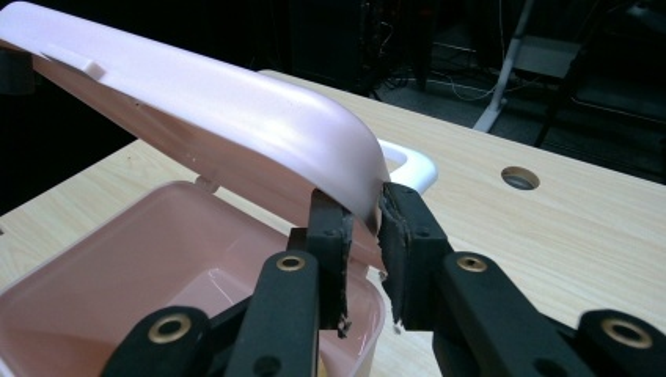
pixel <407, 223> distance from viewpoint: 8.0 centimetres
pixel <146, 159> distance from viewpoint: 52.0 centimetres
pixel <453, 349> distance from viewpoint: 6.9 centimetres
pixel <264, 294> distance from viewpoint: 6.0 centimetres
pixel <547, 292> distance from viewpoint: 34.7 centimetres
